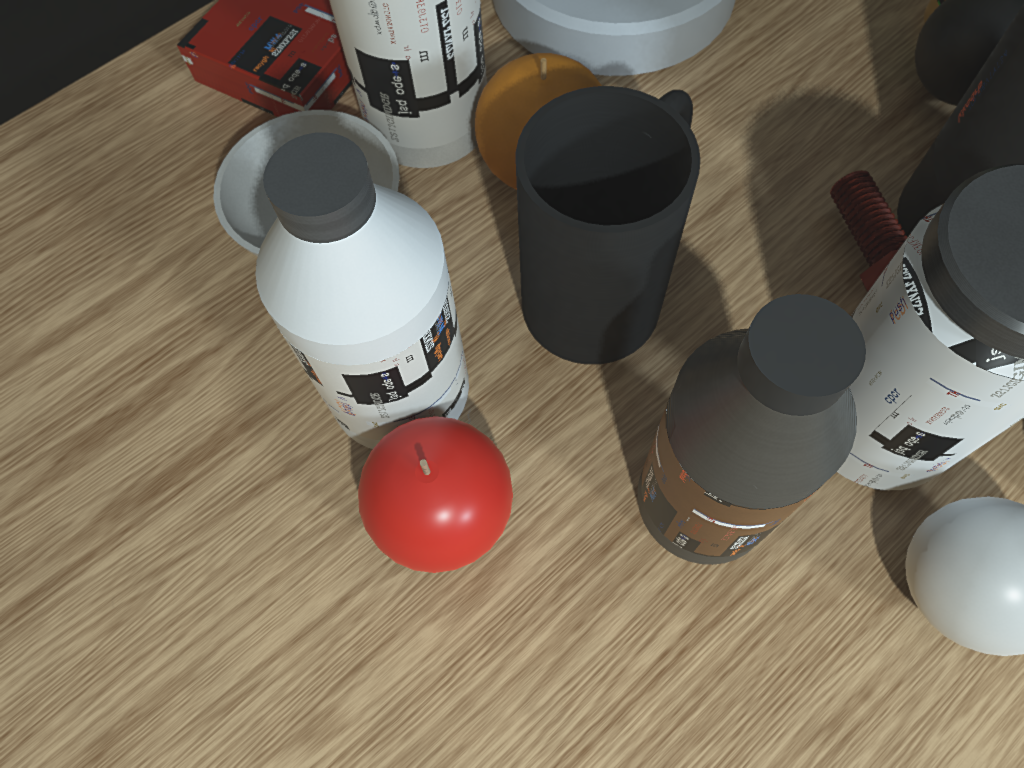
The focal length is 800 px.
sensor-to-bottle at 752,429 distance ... 0.225 metres.
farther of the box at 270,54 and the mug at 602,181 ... The box.
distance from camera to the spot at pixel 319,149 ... 0.233 metres.
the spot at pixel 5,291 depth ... 0.393 metres.
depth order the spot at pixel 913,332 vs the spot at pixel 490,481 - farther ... The spot at pixel 490,481.
